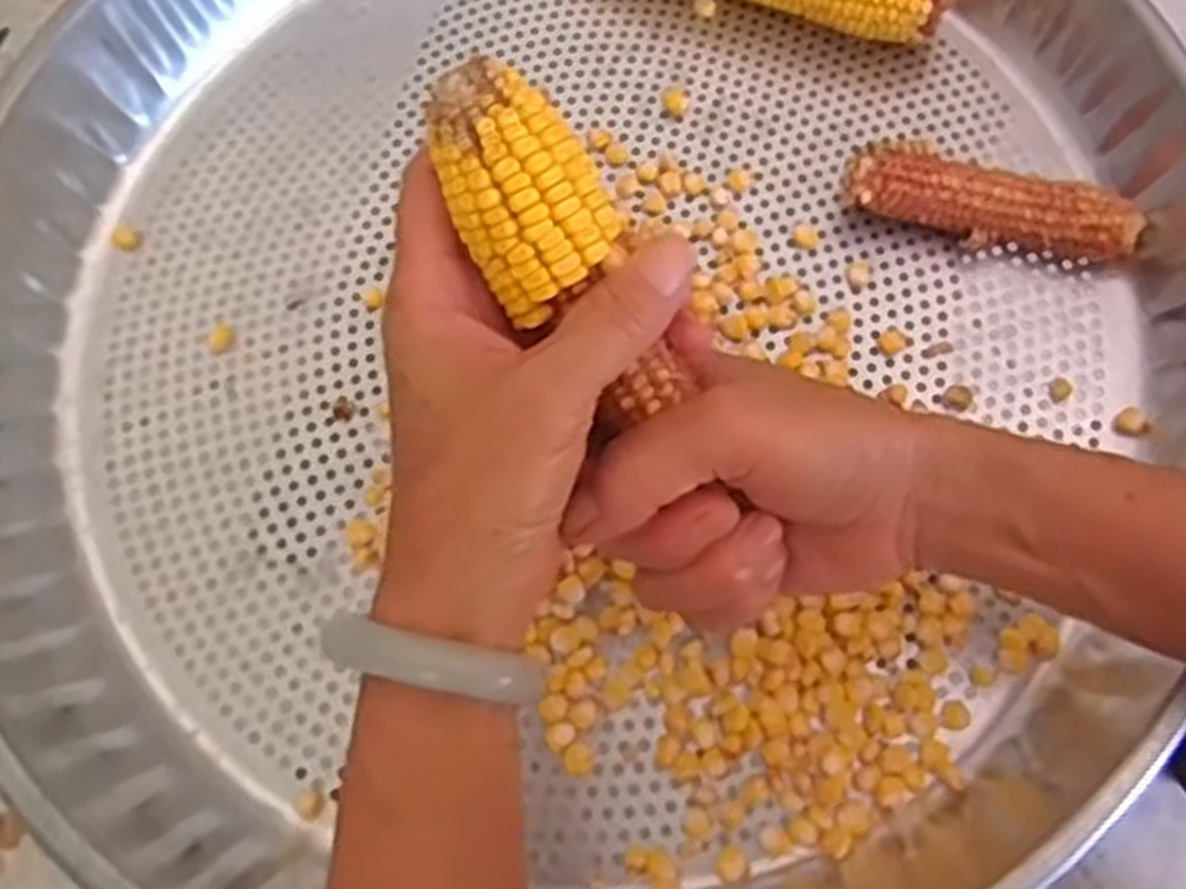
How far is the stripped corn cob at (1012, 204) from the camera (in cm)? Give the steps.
Opposite edges: (847, 173), (1142, 238)
Real size ≈ 12.9 cm
Size in pixels = √((1142 - 847)² + (238 - 173)²) = 302 px
Focal length ≈ 1060 px
Distance = focal length × real size / size in pixels = 1060 × 12.9 / 302 = 45.3 cm
